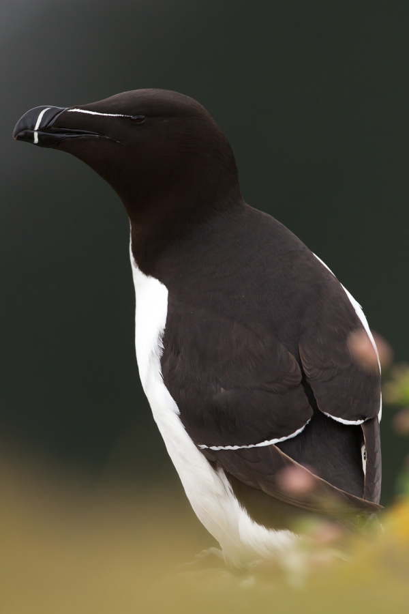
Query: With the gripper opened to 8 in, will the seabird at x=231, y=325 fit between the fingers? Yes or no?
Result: Yes.
